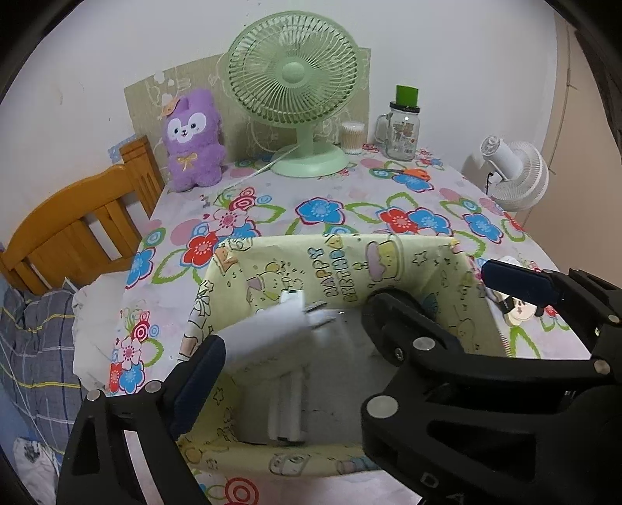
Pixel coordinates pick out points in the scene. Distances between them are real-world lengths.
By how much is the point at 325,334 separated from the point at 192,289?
174 millimetres

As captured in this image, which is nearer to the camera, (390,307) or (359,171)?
(390,307)

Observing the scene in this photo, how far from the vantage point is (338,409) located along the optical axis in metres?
0.173

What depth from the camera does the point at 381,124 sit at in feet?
1.604

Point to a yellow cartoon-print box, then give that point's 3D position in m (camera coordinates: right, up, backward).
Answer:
[392,256], at (0.062, 0.012, -0.181)

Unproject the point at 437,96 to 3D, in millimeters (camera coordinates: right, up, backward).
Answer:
(375, 527, -504)

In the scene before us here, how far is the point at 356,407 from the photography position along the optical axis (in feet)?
0.568

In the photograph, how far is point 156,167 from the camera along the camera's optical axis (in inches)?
17.64

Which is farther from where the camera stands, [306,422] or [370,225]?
[370,225]

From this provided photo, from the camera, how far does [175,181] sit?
0.426 metres

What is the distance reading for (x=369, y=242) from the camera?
174 mm

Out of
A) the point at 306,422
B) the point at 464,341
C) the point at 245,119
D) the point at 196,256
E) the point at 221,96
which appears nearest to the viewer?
the point at 464,341

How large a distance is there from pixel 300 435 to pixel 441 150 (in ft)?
2.829

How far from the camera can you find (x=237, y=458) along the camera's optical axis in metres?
0.080

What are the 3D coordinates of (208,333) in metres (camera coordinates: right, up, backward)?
(-0.067, -0.039, -0.139)

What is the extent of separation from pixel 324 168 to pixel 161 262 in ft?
1.128

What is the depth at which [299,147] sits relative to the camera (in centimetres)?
45.3

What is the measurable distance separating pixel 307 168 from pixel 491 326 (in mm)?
419
